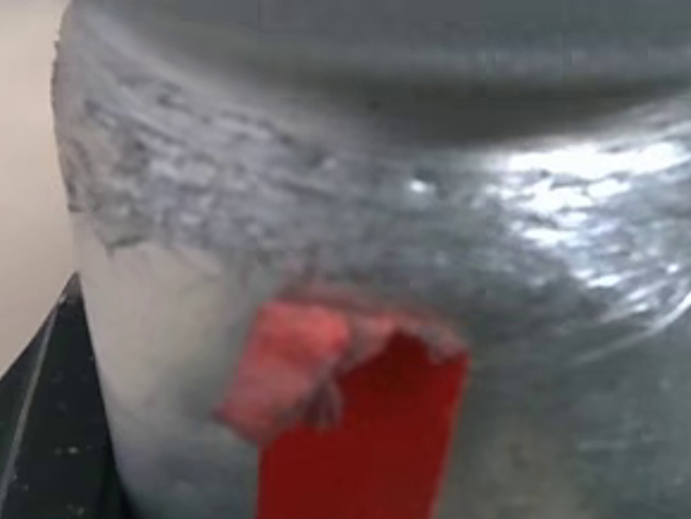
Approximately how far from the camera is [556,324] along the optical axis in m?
0.054

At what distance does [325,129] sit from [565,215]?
0.047 feet

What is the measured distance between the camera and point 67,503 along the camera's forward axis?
6.0 centimetres

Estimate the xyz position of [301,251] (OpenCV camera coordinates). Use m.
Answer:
(-0.003, -0.001, 0.054)

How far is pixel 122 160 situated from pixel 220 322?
1.1 centimetres

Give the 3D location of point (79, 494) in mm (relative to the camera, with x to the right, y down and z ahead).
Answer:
(-17, 15, 61)

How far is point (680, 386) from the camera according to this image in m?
0.057

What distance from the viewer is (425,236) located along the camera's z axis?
0.053 metres

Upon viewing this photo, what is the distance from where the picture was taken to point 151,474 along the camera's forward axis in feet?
0.197

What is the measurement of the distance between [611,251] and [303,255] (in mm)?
17

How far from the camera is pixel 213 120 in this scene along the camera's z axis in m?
0.054

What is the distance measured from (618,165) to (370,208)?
1.4 centimetres

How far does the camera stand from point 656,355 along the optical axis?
2.22 inches

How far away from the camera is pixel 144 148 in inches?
2.16

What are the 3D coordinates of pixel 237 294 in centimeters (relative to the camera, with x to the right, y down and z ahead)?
(-0.6, 0.2, 5.5)

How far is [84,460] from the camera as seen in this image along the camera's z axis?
0.062m

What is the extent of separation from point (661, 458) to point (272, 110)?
3.1 centimetres

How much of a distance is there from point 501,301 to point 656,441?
0.045ft
